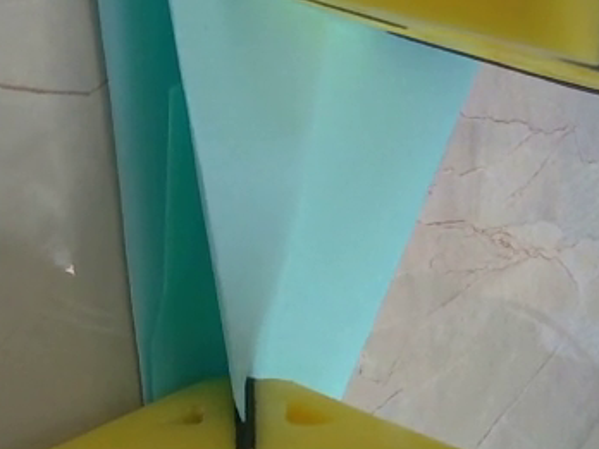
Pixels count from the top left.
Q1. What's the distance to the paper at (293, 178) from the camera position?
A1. 101 millimeters from the camera.

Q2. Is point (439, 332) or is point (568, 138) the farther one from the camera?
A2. Point (568, 138), I'd say.

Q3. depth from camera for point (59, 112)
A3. Depth: 69 millimeters.

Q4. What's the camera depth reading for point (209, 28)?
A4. 81 millimeters or so.

